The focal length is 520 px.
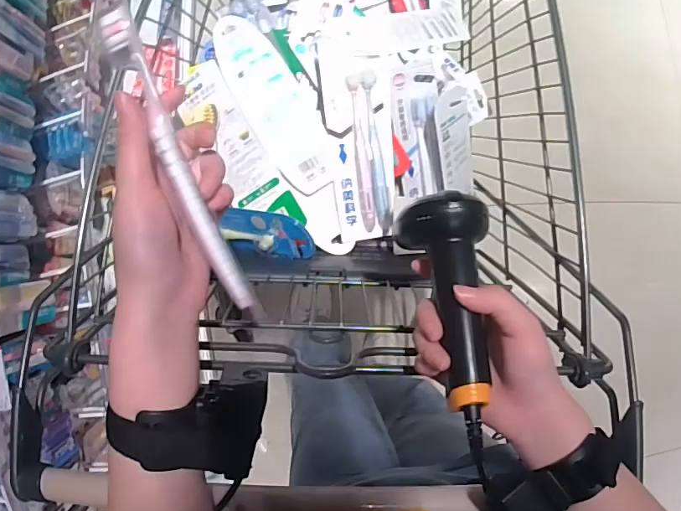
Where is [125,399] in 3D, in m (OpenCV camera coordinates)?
(-0.120, 0.073, 0.257)

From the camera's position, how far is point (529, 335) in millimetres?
299

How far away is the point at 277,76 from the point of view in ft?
1.842

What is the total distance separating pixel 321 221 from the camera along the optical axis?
59.0 cm

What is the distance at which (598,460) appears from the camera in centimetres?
28.1

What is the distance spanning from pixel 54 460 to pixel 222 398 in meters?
0.503

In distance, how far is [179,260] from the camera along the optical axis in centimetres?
26.3

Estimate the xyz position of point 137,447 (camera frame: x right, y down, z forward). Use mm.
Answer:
(-116, 101, 256)

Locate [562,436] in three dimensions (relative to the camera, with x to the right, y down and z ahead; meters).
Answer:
(0.143, 0.116, 0.296)

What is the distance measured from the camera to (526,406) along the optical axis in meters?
0.303

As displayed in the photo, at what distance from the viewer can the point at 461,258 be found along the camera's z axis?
0.328 m

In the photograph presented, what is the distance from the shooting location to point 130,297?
0.251 metres

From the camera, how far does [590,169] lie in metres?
1.393
